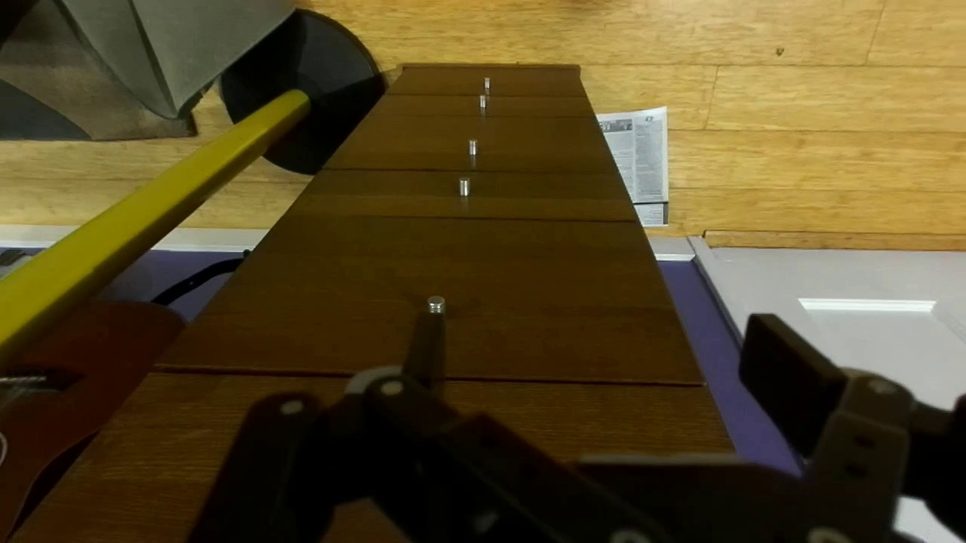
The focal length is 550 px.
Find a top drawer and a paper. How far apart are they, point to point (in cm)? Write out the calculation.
Top drawer: at (450, 81), depth ≈ 102.9 cm
Paper: at (635, 129), depth ≈ 122.2 cm
Gap across the image ≈ 39.7 cm
Depth gap = 122.2 - 102.9 = 19.3 cm
Total distance = sqrt(gap across the image^2 + depth gap^2) = sqrt(39.7^2 + 19.3^2) = 44.1 cm
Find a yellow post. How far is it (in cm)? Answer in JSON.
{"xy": [72, 270], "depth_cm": 55.7}
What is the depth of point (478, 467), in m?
0.085
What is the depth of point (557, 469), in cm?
8.5
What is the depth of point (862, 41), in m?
1.119
